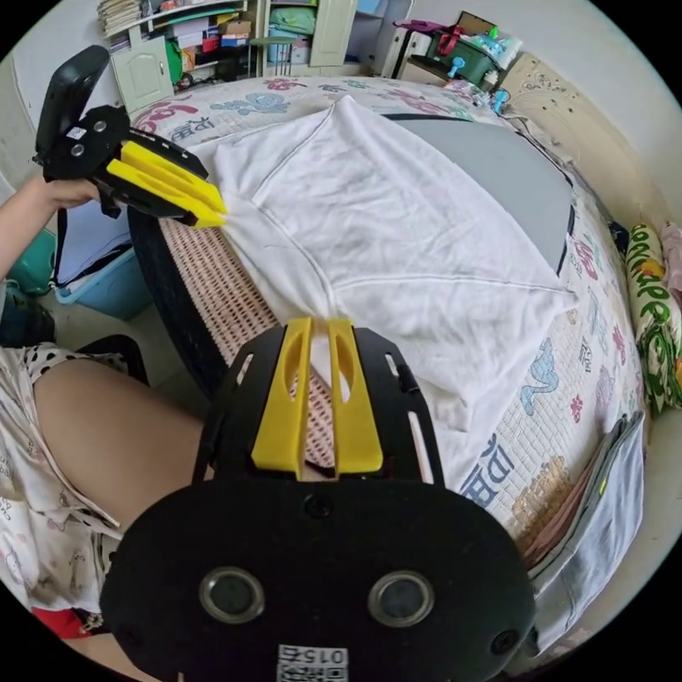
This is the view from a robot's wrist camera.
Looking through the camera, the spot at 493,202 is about 52.6 cm away.
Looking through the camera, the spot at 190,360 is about 32.1 cm away.
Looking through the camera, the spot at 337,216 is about 38.4 cm away.
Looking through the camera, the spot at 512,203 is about 55.7 cm away.
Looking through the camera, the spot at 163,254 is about 34.3 cm away.
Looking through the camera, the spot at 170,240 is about 34.5 cm away.
